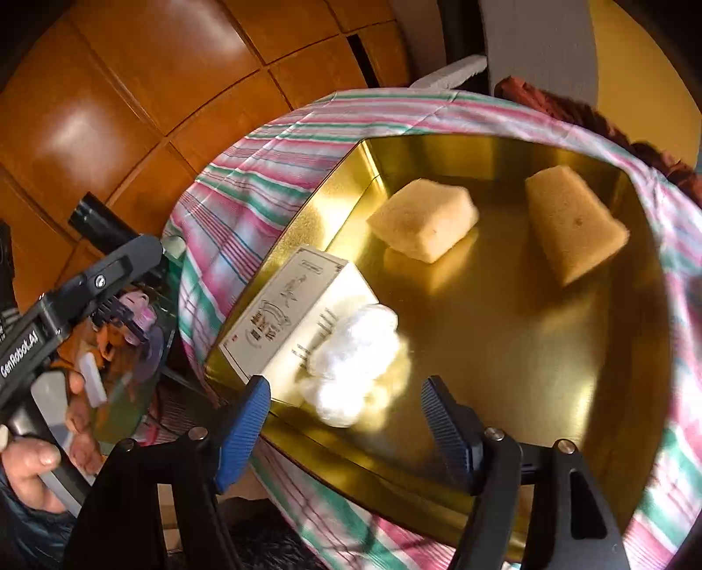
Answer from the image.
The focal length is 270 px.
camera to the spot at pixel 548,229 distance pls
5.3in.
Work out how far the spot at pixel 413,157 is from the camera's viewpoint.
9.5in.
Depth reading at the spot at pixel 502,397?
5.3in.
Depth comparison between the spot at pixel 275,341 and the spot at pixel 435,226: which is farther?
The spot at pixel 435,226.
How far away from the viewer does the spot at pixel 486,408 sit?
5.4in.
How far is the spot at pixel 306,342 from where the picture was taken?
6.1in.
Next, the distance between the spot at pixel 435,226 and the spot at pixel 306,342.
4.6in.
